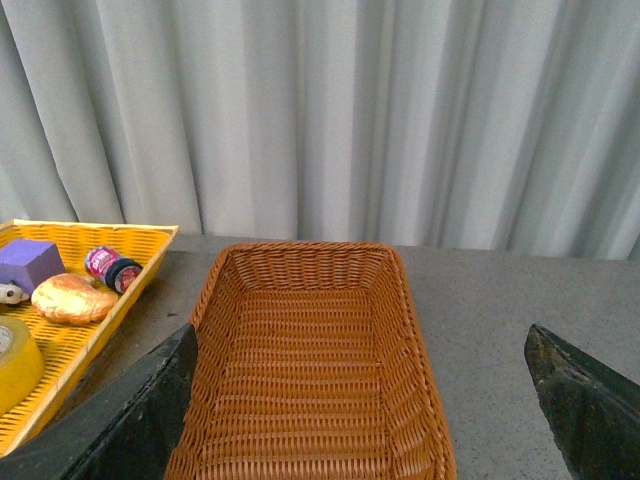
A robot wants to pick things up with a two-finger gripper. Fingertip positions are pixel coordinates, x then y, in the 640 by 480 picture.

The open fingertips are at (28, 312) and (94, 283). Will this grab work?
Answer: Yes

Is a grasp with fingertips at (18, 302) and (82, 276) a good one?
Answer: No

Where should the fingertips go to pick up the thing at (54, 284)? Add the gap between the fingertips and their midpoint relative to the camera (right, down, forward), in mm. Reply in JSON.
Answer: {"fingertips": [[45, 319], [96, 285]], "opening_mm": 75, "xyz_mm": [-314, 72, 501]}

